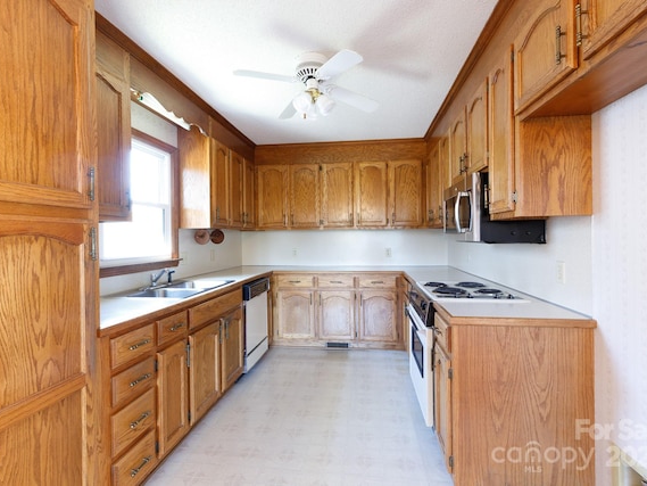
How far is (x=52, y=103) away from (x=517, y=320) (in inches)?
77.0

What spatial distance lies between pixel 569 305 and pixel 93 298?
2.11m

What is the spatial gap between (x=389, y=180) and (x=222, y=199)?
1856mm

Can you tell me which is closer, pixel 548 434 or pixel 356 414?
pixel 548 434

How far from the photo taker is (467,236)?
200cm

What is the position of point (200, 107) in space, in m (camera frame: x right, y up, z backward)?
(-0.98, 1.09, -2.56)

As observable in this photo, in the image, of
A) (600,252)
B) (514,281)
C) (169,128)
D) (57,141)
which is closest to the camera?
(57,141)

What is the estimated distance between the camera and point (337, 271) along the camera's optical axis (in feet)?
11.6

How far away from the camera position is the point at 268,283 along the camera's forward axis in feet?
11.5

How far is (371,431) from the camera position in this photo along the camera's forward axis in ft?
6.80

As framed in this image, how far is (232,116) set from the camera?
2.89 meters

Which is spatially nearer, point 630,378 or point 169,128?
point 630,378

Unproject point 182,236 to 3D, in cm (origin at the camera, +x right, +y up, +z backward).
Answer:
(-127, 6, -289)

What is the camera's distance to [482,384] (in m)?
1.44

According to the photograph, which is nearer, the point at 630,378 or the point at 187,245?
the point at 630,378

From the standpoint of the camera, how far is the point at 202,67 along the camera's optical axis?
203cm

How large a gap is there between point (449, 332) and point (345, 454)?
39.5 inches

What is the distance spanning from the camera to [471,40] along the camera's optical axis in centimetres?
176

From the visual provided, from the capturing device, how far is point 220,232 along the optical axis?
11.4ft

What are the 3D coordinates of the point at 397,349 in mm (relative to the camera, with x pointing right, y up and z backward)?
(814, -1176, -3477)

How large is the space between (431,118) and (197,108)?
6.76 ft

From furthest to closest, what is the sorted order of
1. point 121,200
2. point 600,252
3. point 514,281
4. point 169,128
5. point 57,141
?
1. point 169,128
2. point 514,281
3. point 121,200
4. point 600,252
5. point 57,141

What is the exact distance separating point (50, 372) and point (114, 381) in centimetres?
45
